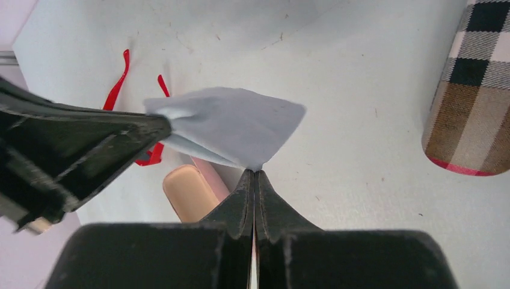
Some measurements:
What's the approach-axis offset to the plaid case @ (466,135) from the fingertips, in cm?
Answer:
3.9 cm.
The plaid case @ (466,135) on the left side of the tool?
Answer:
No.
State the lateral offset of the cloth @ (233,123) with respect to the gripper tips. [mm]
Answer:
15 mm left.
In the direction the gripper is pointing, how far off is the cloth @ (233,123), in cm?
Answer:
4.6 cm.
